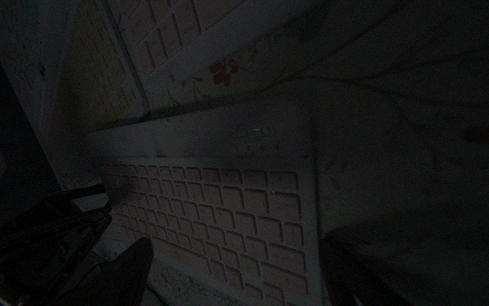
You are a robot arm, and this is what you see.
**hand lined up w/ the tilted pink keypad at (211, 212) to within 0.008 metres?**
No

